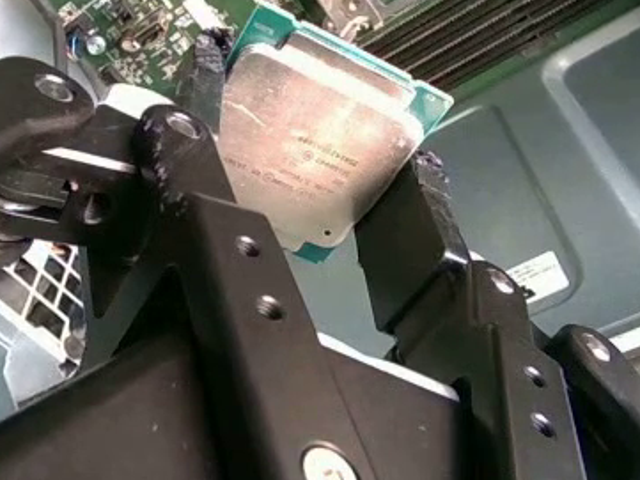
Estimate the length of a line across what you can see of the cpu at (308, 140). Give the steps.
True size ≈ 3.9 cm
Opposite edges: (222, 94), (388, 183)
Apparent size = √((388 - 222)² + (183 - 94)²) = 188 px
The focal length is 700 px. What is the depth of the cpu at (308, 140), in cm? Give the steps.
Depth = focal length × true size / apparent size = 700 × 3.9 / 188 = 14.5 cm
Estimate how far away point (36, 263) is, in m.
0.310
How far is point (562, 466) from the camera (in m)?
0.080
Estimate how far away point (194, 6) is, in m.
0.286
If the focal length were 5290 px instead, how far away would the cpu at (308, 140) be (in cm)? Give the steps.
Depth = focal length × true size / apparent size = 5290 × 3.9 / 188 = 109.7 cm
